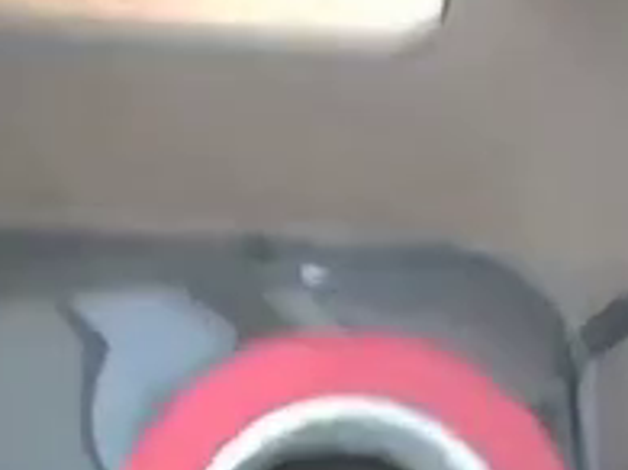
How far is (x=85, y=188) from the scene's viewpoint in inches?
6.85

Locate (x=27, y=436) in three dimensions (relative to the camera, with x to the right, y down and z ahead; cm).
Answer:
(-4.2, 3.0, 16.0)

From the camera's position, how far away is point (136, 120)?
17.8cm

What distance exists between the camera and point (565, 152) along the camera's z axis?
0.179 meters

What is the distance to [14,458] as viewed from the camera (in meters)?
0.159

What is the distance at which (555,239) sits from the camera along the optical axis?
173 millimetres

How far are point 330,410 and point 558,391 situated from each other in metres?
0.046

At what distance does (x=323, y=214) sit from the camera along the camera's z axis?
17.4cm

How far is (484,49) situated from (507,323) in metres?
0.050

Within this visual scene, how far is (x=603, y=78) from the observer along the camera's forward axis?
18.4 cm

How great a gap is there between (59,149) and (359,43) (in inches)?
2.08

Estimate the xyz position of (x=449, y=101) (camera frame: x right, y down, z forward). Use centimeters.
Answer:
(2.4, -2.3, 18.2)

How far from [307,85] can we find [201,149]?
0.021m

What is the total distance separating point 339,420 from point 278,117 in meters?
0.062

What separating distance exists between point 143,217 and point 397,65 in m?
0.050

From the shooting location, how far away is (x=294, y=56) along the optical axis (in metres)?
0.184

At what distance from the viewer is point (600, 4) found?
18.9 centimetres

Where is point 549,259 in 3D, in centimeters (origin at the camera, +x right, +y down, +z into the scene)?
(3.9, 0.4, 17.1)
